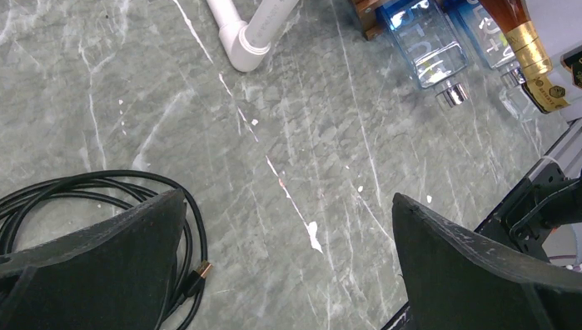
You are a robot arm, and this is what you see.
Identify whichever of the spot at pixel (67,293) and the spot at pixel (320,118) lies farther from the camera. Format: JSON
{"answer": "spot at pixel (320,118)"}
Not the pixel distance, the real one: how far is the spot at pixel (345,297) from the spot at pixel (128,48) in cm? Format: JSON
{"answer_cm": 32.7}
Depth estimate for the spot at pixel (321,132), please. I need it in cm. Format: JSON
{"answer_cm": 41.3}
